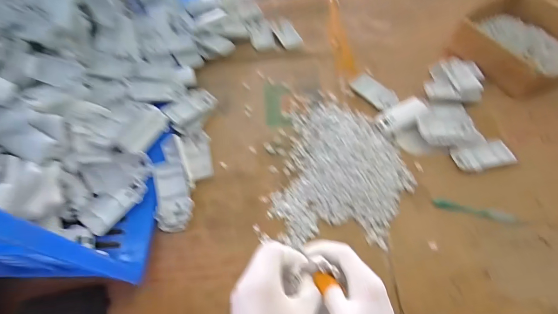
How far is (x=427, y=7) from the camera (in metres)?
0.716

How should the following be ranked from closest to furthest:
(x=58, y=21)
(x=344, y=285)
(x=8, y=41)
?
(x=344, y=285) < (x=8, y=41) < (x=58, y=21)

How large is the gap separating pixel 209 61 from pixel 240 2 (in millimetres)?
217

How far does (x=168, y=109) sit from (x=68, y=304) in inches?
13.10

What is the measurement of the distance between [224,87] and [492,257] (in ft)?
1.750

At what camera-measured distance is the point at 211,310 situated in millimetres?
422

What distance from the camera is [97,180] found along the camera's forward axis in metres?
0.467

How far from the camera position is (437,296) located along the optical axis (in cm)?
42.2

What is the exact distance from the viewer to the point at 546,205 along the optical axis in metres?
0.480

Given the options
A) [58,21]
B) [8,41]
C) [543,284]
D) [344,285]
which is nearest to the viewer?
[344,285]

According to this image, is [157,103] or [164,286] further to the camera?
[157,103]

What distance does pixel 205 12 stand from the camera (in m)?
0.675

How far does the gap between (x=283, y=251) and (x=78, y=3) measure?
59.2 cm

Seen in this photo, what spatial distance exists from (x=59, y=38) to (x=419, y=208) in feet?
2.227

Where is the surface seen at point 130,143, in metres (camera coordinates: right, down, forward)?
(-0.240, -0.022, 0.487)

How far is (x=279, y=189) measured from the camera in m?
0.503

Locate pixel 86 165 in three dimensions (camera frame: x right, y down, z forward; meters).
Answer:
(-0.290, 0.013, 0.456)

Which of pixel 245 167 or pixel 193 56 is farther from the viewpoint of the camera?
pixel 193 56

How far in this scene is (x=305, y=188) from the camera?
0.498m

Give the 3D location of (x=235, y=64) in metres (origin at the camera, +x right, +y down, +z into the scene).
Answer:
(-0.090, -0.194, 0.635)

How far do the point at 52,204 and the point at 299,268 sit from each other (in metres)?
0.345

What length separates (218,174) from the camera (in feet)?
1.699
